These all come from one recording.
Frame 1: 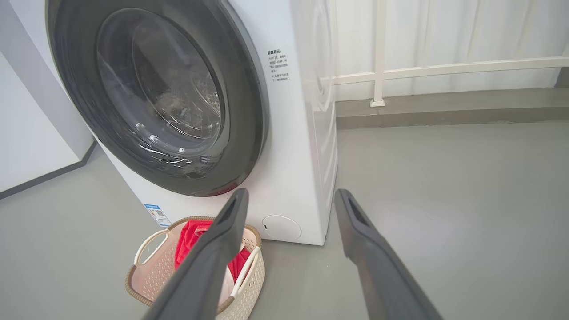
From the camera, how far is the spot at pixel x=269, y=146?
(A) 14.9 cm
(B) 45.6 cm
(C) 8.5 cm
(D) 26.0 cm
B
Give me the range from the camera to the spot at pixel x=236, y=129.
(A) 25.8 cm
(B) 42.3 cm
B
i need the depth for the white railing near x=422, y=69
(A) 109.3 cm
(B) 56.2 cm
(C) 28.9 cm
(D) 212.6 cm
A
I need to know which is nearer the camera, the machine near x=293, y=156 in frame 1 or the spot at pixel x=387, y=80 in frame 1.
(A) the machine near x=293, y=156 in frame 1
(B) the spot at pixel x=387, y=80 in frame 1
A
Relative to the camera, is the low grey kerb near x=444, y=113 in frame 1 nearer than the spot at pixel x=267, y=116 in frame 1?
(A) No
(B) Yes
A
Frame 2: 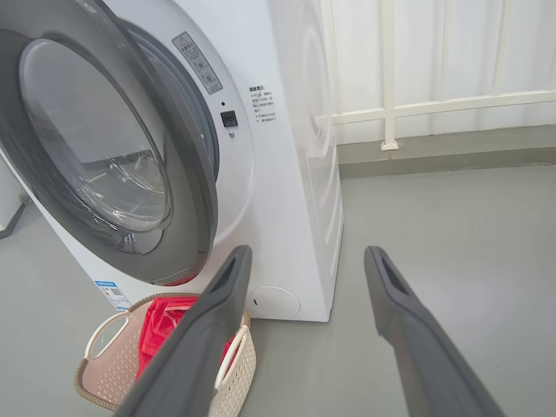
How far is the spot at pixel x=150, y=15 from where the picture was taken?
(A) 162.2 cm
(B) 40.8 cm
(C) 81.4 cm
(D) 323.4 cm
B
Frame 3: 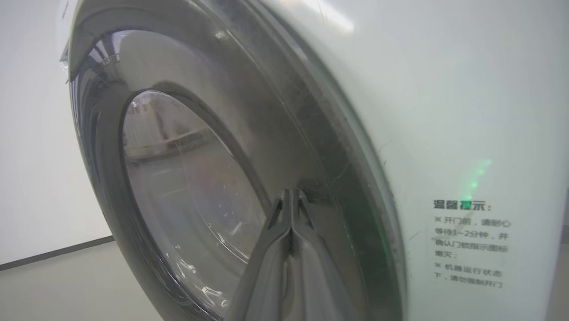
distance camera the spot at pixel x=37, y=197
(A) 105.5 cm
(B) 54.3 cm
A
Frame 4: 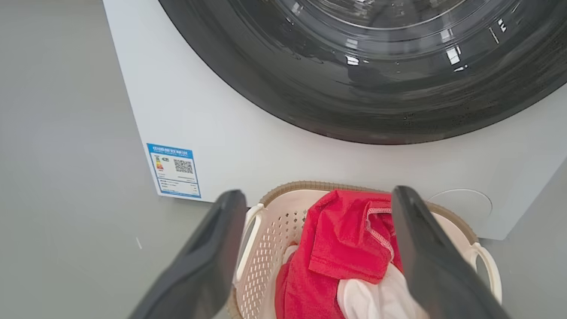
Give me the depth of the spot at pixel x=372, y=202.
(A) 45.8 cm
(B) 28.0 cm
A
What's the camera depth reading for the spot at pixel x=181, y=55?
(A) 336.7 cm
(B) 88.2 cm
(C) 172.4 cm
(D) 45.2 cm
D
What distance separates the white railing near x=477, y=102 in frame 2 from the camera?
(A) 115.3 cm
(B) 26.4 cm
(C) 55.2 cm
A
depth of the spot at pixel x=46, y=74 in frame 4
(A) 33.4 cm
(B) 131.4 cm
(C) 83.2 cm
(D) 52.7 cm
C
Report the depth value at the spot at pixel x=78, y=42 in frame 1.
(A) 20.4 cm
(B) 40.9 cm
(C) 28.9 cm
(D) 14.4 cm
B
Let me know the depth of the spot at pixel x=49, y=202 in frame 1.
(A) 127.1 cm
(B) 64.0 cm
A
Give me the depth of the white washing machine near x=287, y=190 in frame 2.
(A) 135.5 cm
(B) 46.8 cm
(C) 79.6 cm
B
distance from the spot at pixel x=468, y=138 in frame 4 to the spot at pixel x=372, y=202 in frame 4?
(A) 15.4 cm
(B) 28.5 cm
A
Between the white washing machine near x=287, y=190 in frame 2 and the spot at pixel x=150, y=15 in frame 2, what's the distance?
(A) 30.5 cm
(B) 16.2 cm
A
